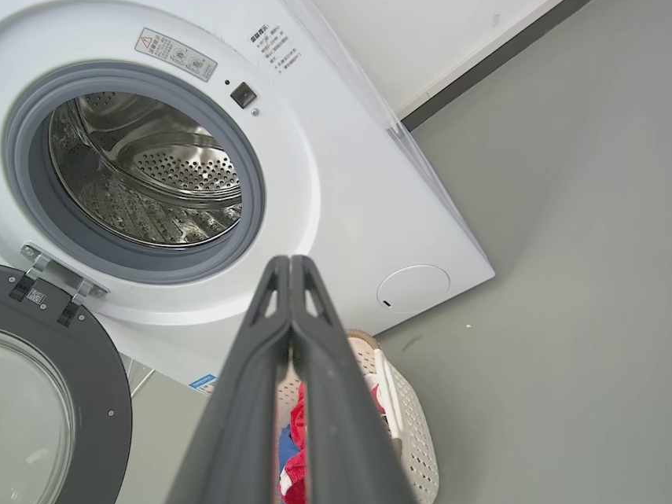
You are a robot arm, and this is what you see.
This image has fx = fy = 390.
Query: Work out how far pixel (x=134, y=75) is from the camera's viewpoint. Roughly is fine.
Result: 40 centimeters
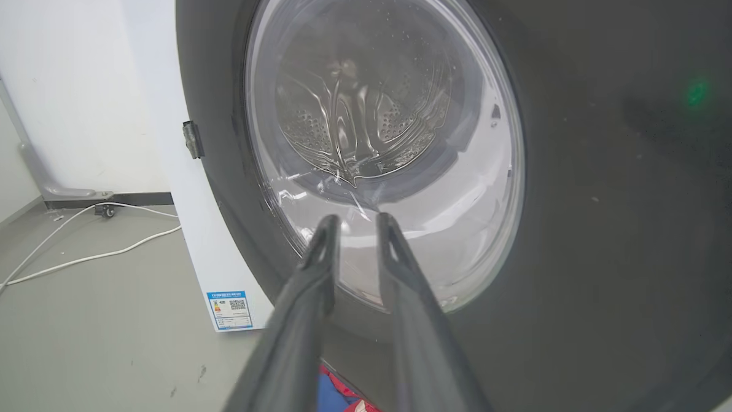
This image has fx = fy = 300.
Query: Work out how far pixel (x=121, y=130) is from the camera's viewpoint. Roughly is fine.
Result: 93 centimeters
